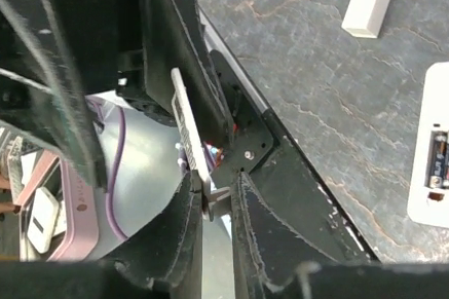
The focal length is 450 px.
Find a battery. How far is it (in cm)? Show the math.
Location: (438, 136)
Edge pixels: (435, 187), (439, 131)
Size in pixels = sqrt((439 - 435)^2 + (187 - 131)^2) = 56 px
True size ≈ 4.4 cm
Distance from the camera = focal length * true size / size in pixels = 450 * 4.4 / 56 = 35.4 cm
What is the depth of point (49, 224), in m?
0.778
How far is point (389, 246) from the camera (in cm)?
37.2
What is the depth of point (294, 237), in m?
0.088
